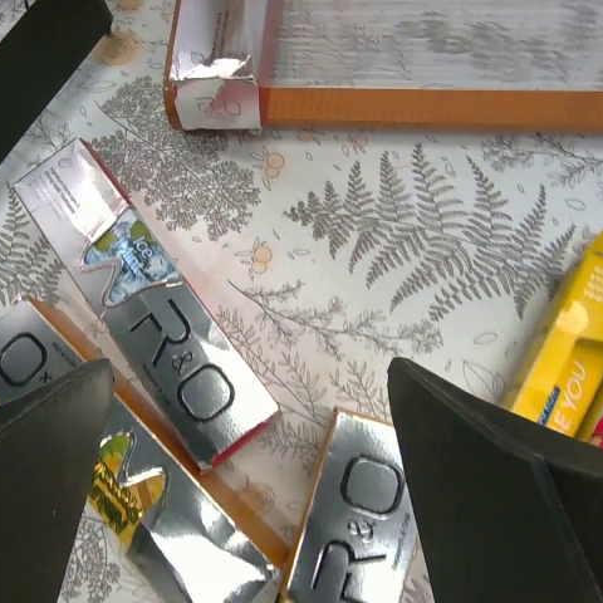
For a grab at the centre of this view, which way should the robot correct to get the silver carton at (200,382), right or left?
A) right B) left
B
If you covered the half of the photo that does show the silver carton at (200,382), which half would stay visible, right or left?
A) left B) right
B
